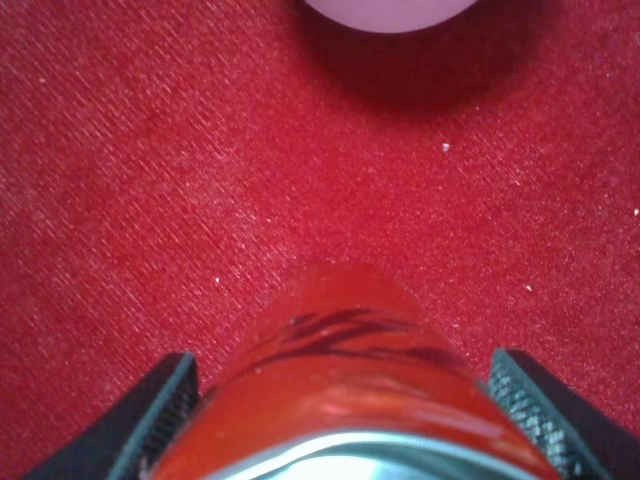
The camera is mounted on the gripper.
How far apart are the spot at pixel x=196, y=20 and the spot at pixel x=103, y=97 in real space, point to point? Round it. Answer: 4 centimetres.
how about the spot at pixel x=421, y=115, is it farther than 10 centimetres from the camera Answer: Yes.
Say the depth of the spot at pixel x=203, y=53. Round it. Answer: 20 centimetres.
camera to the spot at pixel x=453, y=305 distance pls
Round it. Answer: 20 centimetres.
